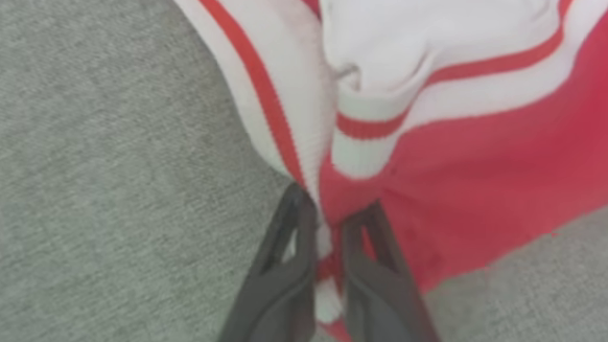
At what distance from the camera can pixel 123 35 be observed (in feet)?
0.450

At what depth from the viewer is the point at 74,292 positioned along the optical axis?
0.138 meters

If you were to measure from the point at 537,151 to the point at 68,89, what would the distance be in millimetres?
128

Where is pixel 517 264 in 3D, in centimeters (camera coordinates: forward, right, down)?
(14.3, 6.2, 2.7)

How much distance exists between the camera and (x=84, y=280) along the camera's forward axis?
138 mm

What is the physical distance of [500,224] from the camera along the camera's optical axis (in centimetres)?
14.1

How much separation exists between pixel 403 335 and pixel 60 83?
0.368ft

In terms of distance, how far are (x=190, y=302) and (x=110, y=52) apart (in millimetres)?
69

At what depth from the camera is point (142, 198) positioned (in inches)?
5.41

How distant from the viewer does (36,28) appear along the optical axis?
13.7cm

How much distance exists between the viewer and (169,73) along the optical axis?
0.137 m

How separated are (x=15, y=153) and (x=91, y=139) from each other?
0.020 m

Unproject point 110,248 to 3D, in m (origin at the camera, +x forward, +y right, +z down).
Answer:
(0.138, -0.050, 0.020)

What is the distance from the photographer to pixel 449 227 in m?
0.139

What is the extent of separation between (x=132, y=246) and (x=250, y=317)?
0.245 feet

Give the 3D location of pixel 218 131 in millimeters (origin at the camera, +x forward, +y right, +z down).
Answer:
(138, -22, -11)

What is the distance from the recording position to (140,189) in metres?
0.138

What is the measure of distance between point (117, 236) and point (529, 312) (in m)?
0.116
